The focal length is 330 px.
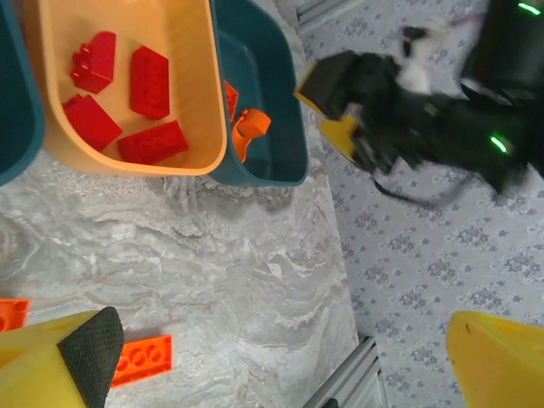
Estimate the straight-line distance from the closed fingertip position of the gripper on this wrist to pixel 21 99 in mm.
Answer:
222

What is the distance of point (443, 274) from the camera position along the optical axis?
0.638 meters

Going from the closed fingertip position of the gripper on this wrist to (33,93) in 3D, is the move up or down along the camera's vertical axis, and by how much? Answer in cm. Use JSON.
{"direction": "up", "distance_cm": 10.3}

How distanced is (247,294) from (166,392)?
0.146 metres

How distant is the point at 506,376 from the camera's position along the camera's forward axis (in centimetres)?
6.9

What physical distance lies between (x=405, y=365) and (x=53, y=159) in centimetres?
72.0

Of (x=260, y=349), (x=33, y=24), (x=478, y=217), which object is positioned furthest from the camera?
(x=478, y=217)

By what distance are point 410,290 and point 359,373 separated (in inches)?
7.55

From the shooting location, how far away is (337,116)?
0.956ft

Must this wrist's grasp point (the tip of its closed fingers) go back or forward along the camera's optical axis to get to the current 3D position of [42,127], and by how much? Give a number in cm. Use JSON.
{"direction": "forward", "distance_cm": 11.2}

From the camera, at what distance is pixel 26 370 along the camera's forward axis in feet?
0.203

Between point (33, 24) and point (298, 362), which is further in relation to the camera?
point (298, 362)

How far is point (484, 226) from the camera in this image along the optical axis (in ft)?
1.947

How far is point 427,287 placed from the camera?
0.654 metres

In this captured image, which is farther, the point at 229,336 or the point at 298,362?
the point at 298,362

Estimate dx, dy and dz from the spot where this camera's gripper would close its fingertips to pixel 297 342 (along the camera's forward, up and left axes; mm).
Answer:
(399, -169, -31)

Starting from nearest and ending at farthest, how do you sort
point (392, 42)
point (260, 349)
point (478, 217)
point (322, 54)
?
1. point (260, 349)
2. point (478, 217)
3. point (392, 42)
4. point (322, 54)

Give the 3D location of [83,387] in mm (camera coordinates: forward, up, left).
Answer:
(78, -43, 46)

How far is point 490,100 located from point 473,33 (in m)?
0.448

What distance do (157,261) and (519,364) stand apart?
312 millimetres

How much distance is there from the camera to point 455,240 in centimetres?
62.2

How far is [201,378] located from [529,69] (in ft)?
1.267

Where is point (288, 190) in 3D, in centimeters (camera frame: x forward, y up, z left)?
(54.5, 2.2, -2.0)

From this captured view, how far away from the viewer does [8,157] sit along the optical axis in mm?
209

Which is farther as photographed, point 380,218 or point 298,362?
point 380,218

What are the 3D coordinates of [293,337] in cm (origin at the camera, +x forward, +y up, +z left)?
(48.6, -19.5, -2.6)

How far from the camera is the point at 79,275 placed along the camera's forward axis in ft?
0.880
